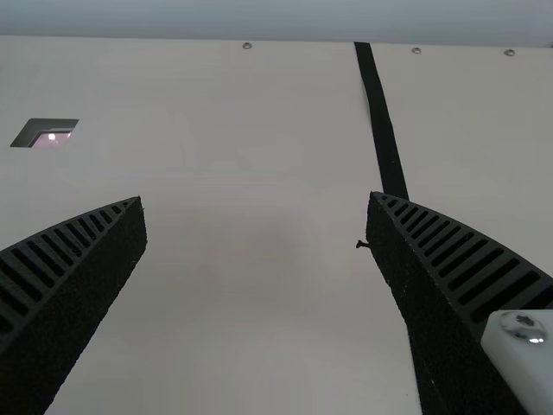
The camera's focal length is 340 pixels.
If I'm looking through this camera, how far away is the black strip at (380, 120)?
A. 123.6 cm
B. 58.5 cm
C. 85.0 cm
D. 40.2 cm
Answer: D.
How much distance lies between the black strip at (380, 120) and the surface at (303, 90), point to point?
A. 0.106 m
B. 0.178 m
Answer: A.
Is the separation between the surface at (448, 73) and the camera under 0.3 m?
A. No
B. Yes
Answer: A.
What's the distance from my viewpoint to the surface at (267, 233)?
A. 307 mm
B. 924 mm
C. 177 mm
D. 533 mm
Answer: A.
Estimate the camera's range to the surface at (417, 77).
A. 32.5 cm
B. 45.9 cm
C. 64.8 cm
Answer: B.
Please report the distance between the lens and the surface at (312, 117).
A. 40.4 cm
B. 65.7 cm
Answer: A.
